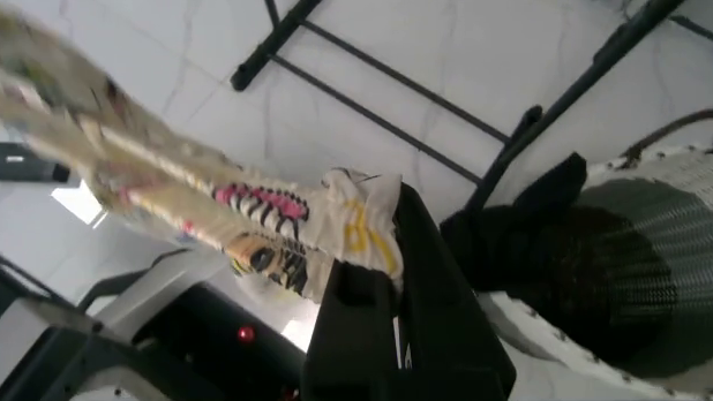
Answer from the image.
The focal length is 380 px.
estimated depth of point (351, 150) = 39.4 in
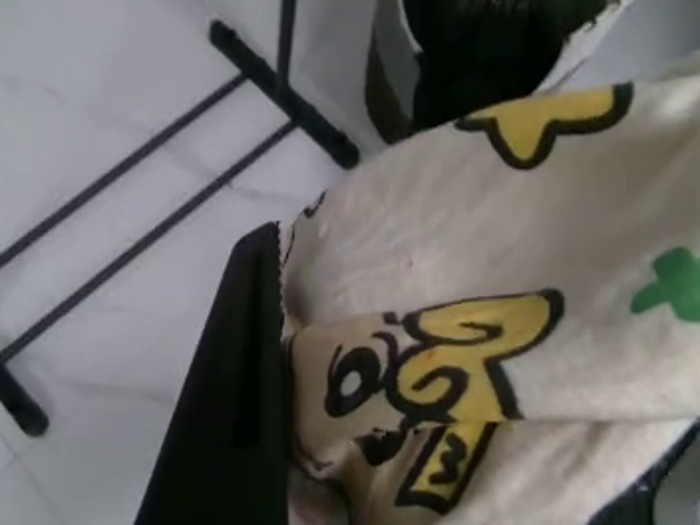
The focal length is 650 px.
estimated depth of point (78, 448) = 38.2 in
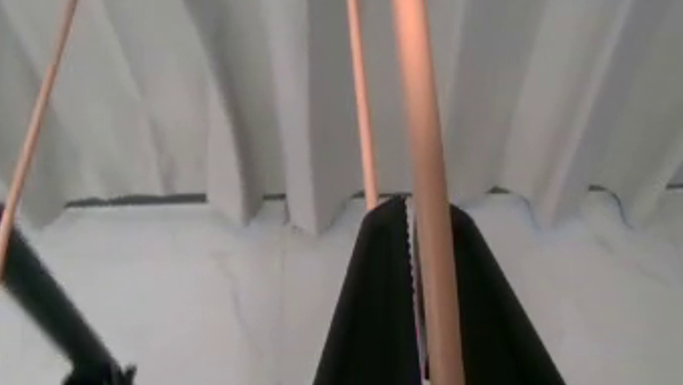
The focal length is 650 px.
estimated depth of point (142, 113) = 47.9 in
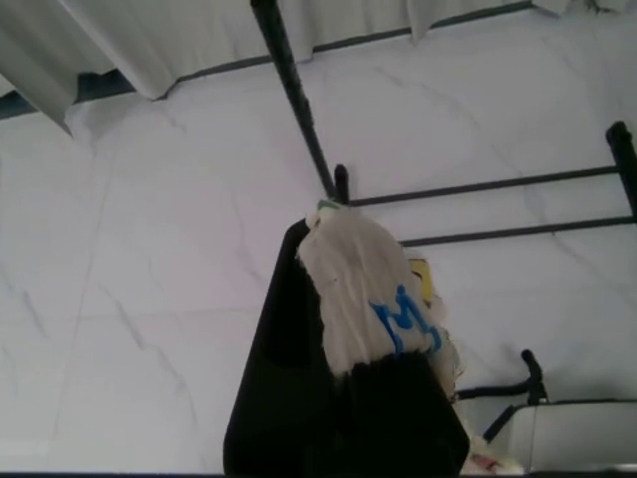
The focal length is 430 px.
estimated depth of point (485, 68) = 53.7 in
